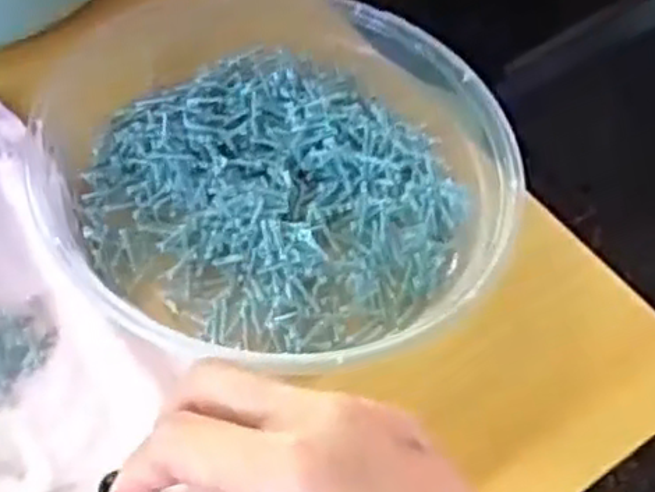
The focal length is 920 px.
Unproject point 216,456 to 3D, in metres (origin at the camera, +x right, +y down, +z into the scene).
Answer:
(-0.032, 0.062, 0.263)

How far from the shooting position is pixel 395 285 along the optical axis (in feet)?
1.322

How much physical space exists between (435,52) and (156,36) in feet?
0.470

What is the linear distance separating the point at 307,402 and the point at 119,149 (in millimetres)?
191

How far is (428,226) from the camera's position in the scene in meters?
0.418

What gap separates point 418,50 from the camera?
1.468ft

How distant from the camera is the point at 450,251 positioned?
0.411 m

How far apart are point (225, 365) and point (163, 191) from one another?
13.9 centimetres

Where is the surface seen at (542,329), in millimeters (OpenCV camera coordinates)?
(92, 37, 410)

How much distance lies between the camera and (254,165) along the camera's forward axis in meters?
0.418

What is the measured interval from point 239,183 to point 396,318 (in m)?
0.091

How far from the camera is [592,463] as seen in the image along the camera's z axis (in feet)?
1.255

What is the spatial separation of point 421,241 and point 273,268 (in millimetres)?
69

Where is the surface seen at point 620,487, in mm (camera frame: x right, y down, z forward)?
(297, 247, 951)

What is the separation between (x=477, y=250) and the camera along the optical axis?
1.323 feet

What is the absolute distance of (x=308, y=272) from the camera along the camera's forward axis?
39.1 centimetres

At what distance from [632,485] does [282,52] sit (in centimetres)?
68.5

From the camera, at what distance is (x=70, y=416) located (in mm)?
350
